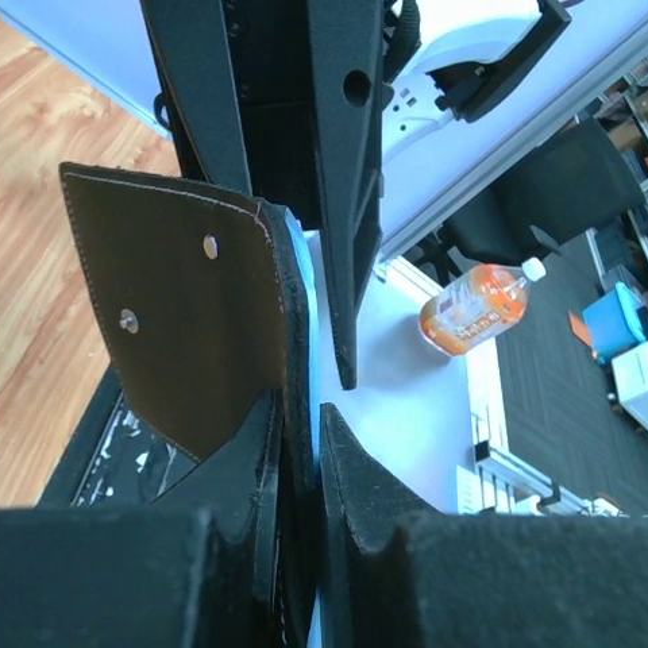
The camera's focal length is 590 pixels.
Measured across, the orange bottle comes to 11 centimeters.
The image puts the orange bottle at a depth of 88 centimeters.
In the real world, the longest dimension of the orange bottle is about 20 centimeters.
